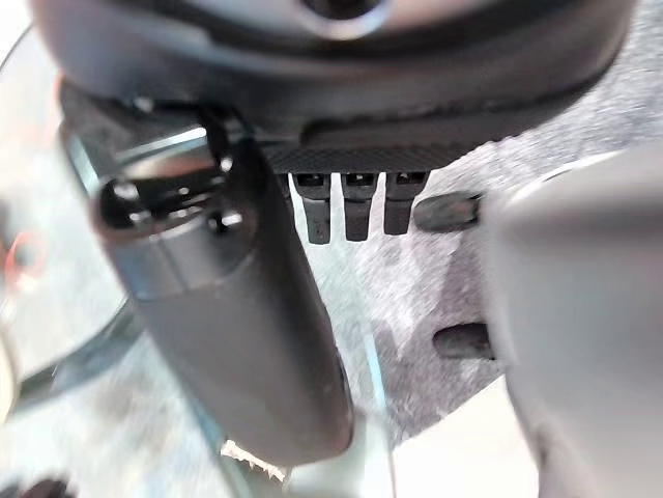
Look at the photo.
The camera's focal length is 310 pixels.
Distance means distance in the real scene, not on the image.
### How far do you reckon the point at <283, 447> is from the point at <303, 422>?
1.1 centimetres

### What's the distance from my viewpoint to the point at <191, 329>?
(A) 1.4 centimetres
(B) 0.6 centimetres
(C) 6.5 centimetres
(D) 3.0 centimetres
(C)

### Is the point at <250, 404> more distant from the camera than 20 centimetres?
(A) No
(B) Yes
(A)

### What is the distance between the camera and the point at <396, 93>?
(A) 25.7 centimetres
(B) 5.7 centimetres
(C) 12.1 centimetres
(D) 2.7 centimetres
(B)

